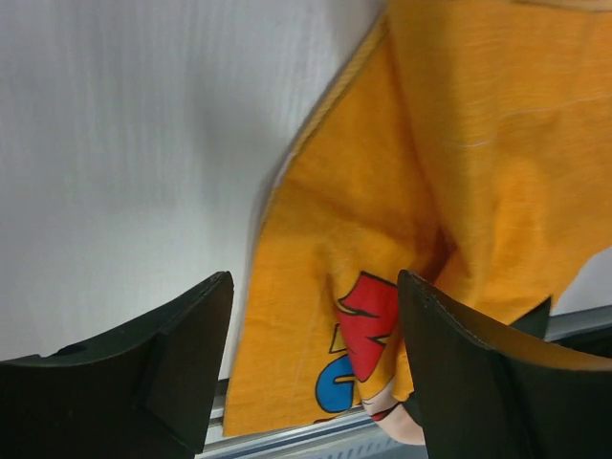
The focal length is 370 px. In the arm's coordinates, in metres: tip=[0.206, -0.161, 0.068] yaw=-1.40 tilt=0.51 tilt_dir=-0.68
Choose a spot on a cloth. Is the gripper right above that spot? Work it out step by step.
Cloth: at (451, 162)
Going straight down, the gripper lands at: (275, 221)
Gap right in the image ~ 0.064 m
Gap up in the image ~ 0.038 m
Image right, in the arm's axes = (cos(yaw), sin(yaw)) = (cos(-1.40), sin(-1.40)) = (0.170, -0.985)
Image up, in the arm's axes = (-sin(yaw), cos(yaw)) = (0.985, 0.170)
Move = gap right * image right + gap up * image up = 0.064 * (0.170, -0.985) + 0.038 * (0.985, 0.170) = (0.048, -0.057) m
Goal = tip + move = (0.206, -0.161) + (0.048, -0.057) = (0.254, -0.218) m
Distance to move = sqrt(0.048**2 + (-0.057)**2) = 0.075 m
Lined up (within 0.02 m)? 0.075 >= 0.02, so no
